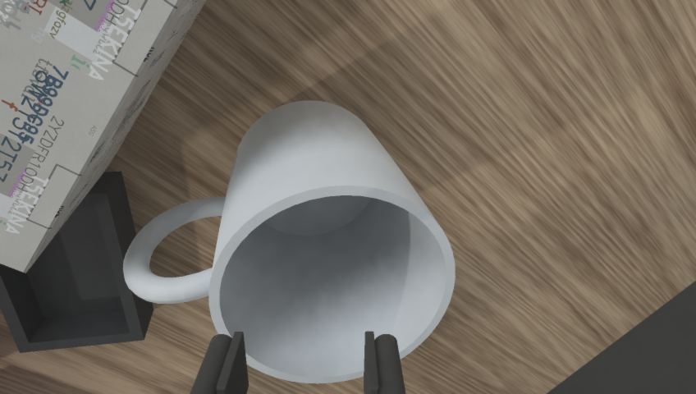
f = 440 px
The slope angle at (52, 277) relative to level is 0°.
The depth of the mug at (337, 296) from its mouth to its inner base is 103 millimeters.
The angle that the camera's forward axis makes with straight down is 29°.
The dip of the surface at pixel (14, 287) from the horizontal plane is 90°.
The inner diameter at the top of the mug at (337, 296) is 82 millimeters.
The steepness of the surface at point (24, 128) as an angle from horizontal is 0°.
